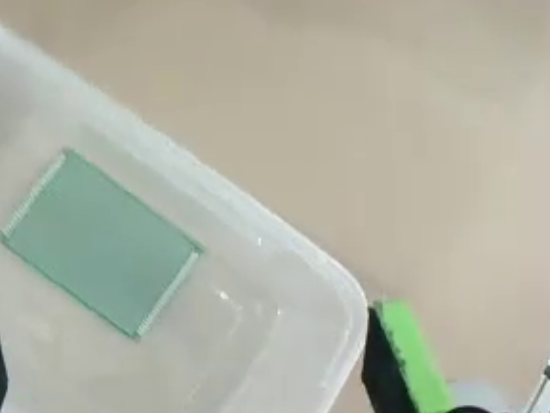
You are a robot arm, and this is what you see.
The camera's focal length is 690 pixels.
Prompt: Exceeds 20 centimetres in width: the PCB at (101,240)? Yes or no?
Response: No.

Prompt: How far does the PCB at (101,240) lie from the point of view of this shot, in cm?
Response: 46.2 centimetres.

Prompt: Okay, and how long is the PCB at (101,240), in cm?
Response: 11.6 centimetres.

